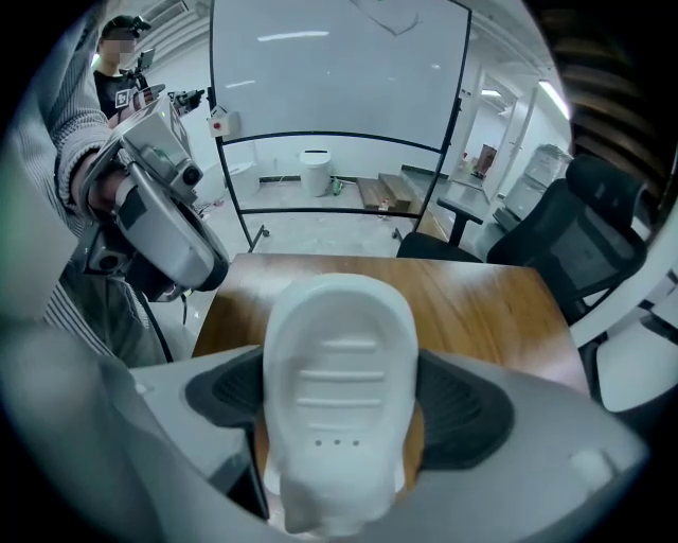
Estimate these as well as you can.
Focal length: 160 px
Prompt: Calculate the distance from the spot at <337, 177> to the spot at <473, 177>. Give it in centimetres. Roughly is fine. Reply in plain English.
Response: The spot at <337, 177> and the spot at <473, 177> sit about 324 centimetres from each other.

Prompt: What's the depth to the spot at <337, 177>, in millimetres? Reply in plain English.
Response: From where the picture was taken, the spot at <337, 177> is about 2169 millimetres away.

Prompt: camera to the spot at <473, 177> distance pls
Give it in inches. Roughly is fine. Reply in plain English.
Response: The camera sees the spot at <473, 177> at a depth of 108 inches.

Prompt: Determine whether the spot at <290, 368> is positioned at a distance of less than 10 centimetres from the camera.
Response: Yes

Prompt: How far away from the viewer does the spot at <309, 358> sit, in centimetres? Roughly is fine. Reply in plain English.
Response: Along the camera's viewing axis, the spot at <309, 358> is 7 centimetres out.

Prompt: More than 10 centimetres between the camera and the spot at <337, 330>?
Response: No

